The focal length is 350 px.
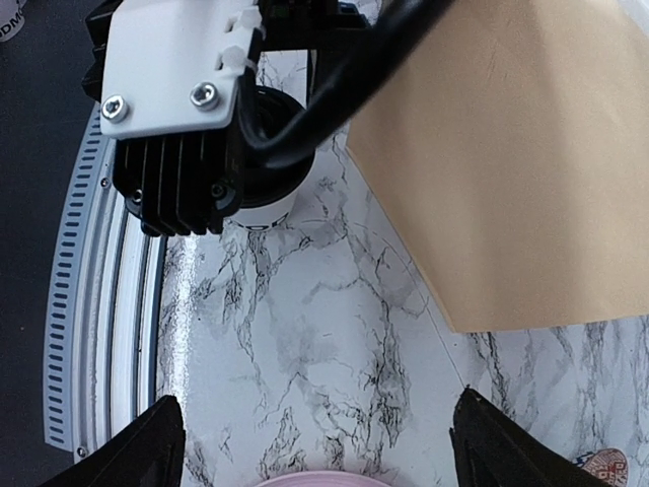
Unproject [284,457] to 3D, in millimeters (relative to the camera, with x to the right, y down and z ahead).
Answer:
(-28, 187, 264)

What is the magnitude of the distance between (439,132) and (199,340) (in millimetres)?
248

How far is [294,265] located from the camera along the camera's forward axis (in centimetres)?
30.8

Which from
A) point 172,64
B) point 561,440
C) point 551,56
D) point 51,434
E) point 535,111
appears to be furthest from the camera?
point 561,440

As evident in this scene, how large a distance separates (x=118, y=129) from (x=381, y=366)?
0.28 m

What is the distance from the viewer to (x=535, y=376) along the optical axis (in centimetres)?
29.7

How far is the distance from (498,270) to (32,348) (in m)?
0.42

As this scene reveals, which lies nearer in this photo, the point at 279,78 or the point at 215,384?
the point at 215,384

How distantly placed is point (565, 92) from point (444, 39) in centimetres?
7.0

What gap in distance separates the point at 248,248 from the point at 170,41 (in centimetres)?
24.2

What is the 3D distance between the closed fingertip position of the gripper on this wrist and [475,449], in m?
0.05

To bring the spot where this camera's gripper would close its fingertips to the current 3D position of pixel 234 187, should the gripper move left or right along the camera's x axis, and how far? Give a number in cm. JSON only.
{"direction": "left", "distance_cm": 2.0}

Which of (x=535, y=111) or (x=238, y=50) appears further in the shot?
(x=535, y=111)

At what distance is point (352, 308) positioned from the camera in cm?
30.2

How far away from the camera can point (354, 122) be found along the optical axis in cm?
29.5

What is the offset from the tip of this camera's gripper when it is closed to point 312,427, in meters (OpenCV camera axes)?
(-0.004, 0.109, 0.179)

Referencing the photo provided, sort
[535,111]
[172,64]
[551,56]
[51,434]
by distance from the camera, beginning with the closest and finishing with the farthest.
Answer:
[172,64]
[551,56]
[535,111]
[51,434]

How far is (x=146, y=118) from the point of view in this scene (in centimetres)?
7.6

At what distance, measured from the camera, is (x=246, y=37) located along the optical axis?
0.252 ft

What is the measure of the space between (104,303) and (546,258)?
0.35m

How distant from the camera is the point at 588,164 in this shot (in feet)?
0.34

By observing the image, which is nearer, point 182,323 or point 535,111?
point 535,111

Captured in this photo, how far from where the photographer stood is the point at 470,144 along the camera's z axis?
17.1 cm

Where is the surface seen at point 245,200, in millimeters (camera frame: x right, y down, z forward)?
(-41, -24, 202)

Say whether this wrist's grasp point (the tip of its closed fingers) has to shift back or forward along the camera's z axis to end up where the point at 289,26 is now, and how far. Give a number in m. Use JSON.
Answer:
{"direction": "forward", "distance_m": 0.020}

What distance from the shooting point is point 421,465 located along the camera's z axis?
0.882 ft

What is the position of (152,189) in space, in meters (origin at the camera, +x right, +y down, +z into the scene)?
(-0.040, -0.013, 0.078)
